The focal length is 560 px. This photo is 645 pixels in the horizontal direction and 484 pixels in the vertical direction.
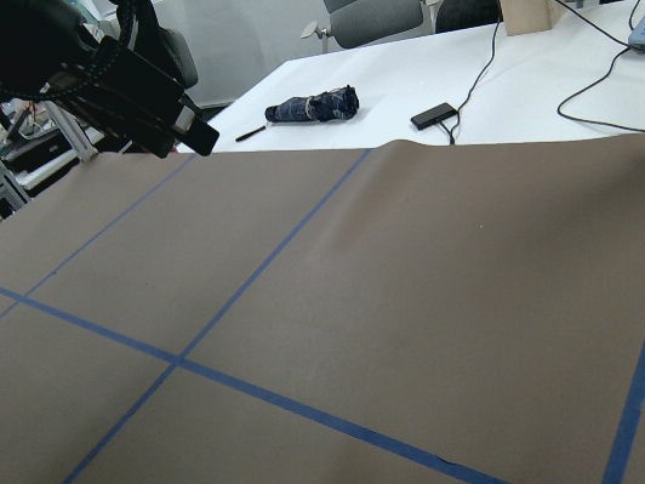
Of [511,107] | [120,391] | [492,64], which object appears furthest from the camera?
[492,64]

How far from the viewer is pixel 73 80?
1.219 feet

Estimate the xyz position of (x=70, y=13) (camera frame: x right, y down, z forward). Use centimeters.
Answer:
(-16.7, -15.1, 37.1)

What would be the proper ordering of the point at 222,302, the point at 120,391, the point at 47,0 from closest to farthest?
the point at 47,0 < the point at 120,391 < the point at 222,302

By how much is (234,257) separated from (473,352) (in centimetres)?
34.6

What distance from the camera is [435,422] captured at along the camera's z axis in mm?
401

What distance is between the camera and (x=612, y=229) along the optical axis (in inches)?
19.14

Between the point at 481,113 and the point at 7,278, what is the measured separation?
847 mm

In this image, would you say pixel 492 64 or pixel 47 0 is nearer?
pixel 47 0

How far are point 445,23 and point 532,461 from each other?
1299 mm

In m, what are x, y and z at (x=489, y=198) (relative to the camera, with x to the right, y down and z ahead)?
(0.174, -0.045, 0.590)

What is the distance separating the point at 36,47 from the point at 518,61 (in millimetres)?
944

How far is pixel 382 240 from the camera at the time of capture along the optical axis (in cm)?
60.3

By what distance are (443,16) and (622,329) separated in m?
1.23

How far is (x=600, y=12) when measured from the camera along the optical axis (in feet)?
3.68

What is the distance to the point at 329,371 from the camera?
0.48 meters

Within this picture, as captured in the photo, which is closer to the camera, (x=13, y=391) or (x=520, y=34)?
(x=13, y=391)

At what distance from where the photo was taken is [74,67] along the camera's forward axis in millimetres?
371

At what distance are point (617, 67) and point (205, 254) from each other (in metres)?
0.73

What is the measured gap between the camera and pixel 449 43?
130.8cm

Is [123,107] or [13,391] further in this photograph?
[13,391]

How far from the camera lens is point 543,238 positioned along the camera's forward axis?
510 millimetres

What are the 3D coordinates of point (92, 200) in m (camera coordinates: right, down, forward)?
(-0.436, -0.078, 1.055)
